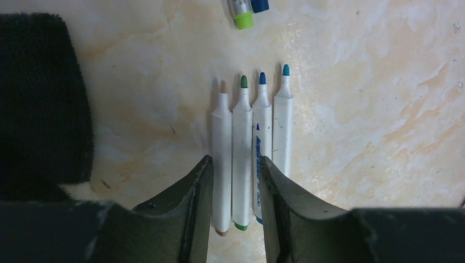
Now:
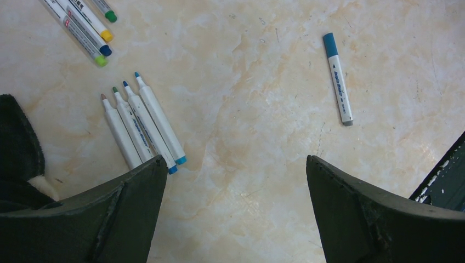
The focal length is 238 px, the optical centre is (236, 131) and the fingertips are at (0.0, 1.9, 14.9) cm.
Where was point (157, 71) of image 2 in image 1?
[313, 72]
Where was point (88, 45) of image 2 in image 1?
out of view
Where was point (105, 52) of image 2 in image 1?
[260, 7]
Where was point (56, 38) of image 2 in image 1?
out of view
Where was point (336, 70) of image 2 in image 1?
out of view
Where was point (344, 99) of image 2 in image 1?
out of view
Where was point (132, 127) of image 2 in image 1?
[247, 151]
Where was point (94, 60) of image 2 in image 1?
[235, 14]
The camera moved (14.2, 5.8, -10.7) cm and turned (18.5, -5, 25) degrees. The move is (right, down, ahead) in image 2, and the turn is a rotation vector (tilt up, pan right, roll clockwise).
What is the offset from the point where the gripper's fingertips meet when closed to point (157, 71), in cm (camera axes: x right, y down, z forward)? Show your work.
Match in image 1: (313, 72)
Lens distortion: small
Corrected for the turn = (313, 72) rotated by (-18.5, 5, -25) degrees = (316, 116)
Parallax in x = 316 - 157 = 159 px
Pixels from centre = 316 - 236 = 80 px
Depth = (focal length * move right - pixels from centre * move ahead) / parallax = (238 * 14.2 - 80 * (-10.7)) / 159 = (3379.6 - (-856)) / 159 = 4235.6 / 159 = 26.6 cm
Right of the camera ≈ -9.0 cm
Down from the camera ≈ -6.8 cm
From the fingertips = (right, down, depth) - fingertips = (-9.0, -6.8, 26.6) - (0.0, 1.9, 14.9) = (-9.0, -8.7, 11.7) cm
Would closing now pinch that exact spot? no
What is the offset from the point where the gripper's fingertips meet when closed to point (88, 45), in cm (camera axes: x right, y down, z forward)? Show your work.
Match in image 1: out of view, so can't triangulate
Estimated depth ≈ 24.3 cm
Right of the camera ≈ -15.3 cm
Down from the camera ≈ -8.9 cm
From the fingertips = (right, down, depth) - fingertips = (-15.3, -8.9, 24.3) - (0.0, 1.9, 14.9) = (-15.3, -10.8, 9.4) cm
Would closing now pinch that exact spot? no
